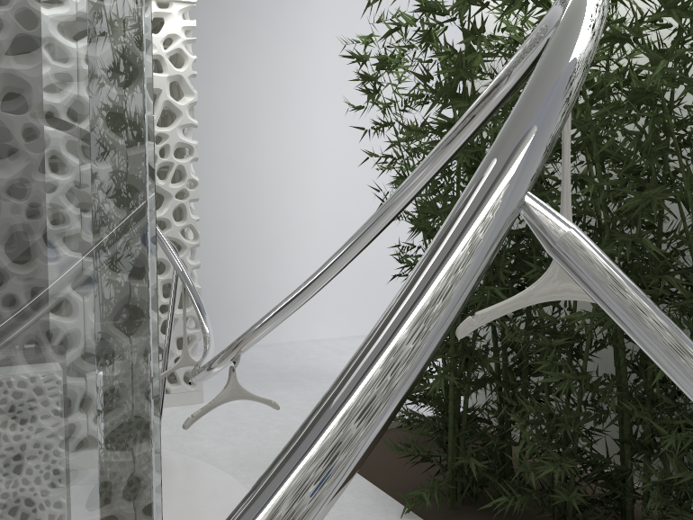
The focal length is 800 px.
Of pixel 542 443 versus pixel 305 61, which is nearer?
pixel 542 443

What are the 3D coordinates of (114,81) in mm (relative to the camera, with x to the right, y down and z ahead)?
(-419, -324, 1455)

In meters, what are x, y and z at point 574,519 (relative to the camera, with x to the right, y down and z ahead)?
(1.06, 1.21, 3.71)

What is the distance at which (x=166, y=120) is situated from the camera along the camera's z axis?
6750 millimetres

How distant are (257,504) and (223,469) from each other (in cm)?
436

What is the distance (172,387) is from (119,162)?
5.03 metres

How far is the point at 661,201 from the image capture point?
3.24m

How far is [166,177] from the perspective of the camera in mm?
6165

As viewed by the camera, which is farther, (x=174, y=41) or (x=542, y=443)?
(x=174, y=41)

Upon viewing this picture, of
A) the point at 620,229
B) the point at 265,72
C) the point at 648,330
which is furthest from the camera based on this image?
the point at 265,72

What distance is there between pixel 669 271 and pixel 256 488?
3.21 m

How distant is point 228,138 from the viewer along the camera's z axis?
8629 mm

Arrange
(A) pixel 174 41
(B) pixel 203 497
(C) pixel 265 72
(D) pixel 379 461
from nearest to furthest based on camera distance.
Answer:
(B) pixel 203 497 → (D) pixel 379 461 → (A) pixel 174 41 → (C) pixel 265 72

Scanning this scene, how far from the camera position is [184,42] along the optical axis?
614cm

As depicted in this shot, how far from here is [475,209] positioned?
76 cm

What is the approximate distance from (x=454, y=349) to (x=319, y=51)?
5668 millimetres

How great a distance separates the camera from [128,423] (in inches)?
59.2

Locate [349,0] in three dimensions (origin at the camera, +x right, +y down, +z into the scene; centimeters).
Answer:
(4, -299, 912)

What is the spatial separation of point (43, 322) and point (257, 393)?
5.32m

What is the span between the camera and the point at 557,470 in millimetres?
3539

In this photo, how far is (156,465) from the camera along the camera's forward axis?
153 cm

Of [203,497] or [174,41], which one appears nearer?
[203,497]

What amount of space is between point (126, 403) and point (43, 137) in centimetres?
50
